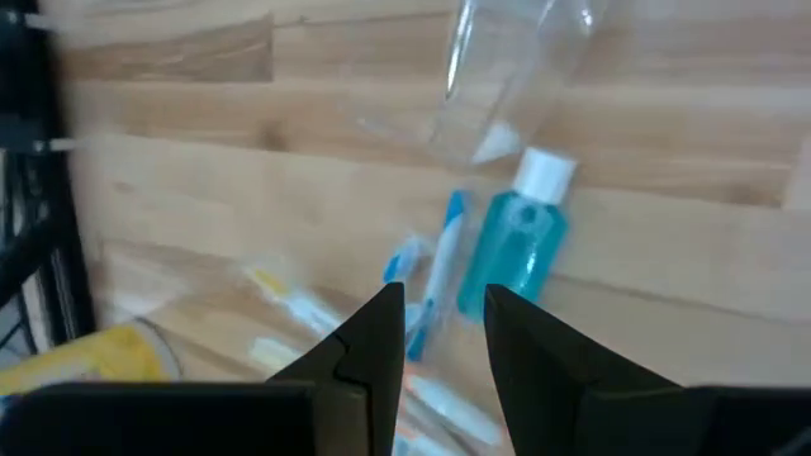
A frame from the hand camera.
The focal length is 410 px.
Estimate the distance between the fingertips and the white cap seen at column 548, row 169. Approximately 9.9 cm.
